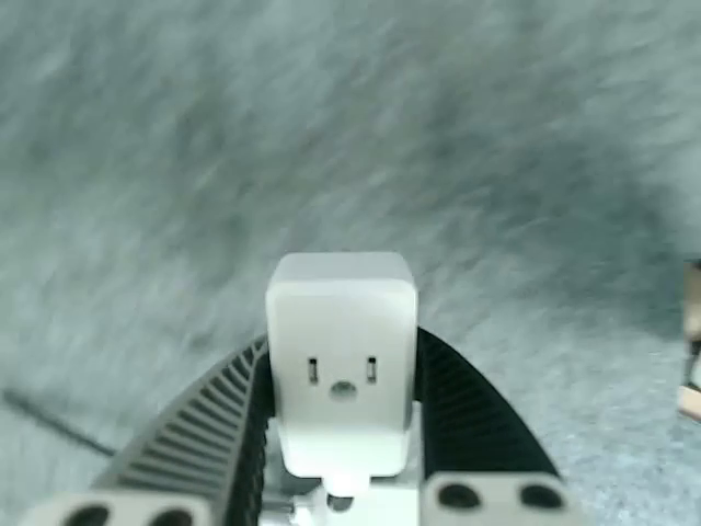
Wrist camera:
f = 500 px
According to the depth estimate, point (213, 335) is 7.7 in from the camera.
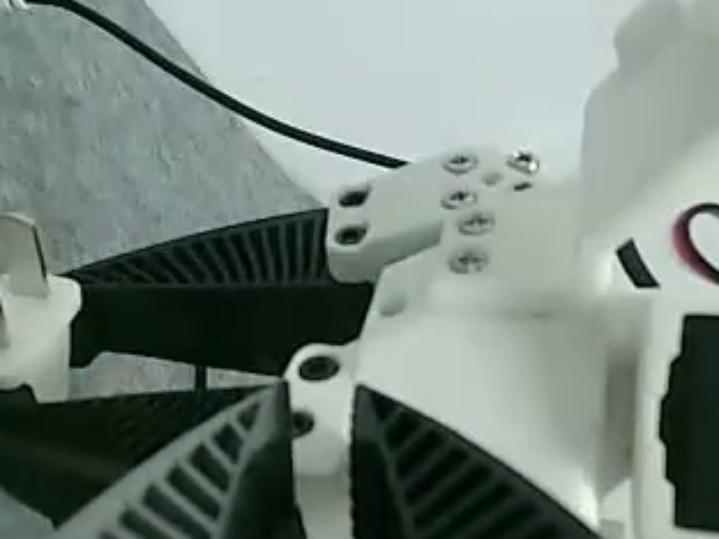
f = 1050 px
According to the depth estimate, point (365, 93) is 22.1 in from the camera.
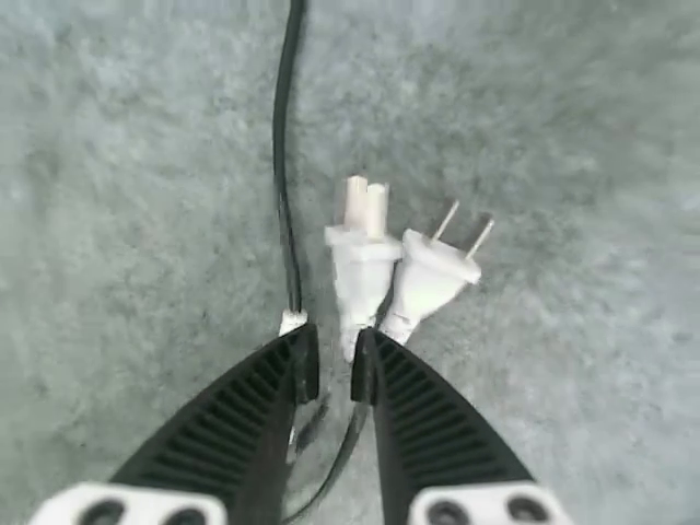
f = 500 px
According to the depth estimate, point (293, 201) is 5.9 in from the camera.
